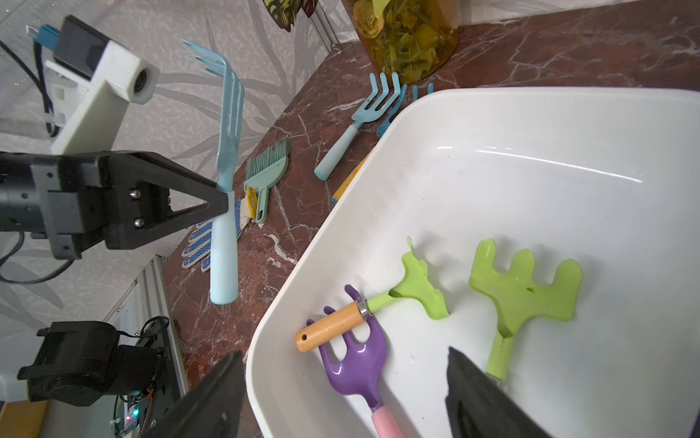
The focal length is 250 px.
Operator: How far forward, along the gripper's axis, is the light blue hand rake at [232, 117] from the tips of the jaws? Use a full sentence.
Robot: For the fingertips to be even with the light blue hand rake at [232, 117], the arm must advance 15.9 centimeters.
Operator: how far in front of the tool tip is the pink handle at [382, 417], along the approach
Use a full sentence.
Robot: The gripper's remaining advance to be level with the pink handle at [382, 417] is 5.2 centimeters.
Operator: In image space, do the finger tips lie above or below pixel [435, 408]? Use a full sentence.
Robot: In the image, the finger tips are above pixel [435, 408].
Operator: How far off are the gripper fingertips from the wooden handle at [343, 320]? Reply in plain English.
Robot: Straight-line range from the fingertips to the wooden handle at [343, 320]: 16.6 centimeters.
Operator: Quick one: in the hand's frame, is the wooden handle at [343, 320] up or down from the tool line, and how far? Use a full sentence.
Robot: The up/down offset of the wooden handle at [343, 320] from the tool axis, in the gripper's frame, is 11.2 centimeters down.
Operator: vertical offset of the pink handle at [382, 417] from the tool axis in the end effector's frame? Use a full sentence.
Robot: The up/down offset of the pink handle at [382, 417] from the tool axis, in the gripper's frame, is 13.9 centimeters down.
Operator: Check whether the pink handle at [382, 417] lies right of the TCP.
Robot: Yes.
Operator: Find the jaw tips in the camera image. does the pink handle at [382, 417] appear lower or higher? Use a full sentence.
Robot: In the camera image, the pink handle at [382, 417] appears lower than the jaw tips.
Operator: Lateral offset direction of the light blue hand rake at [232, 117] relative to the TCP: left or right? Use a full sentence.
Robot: Compared with the jaws, the light blue hand rake at [232, 117] is off to the left.
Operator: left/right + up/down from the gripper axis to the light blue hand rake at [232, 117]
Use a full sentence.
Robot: To center the light blue hand rake at [232, 117] on the tool axis, the gripper moves 9.5 centimeters to the left and 6.8 centimeters up.
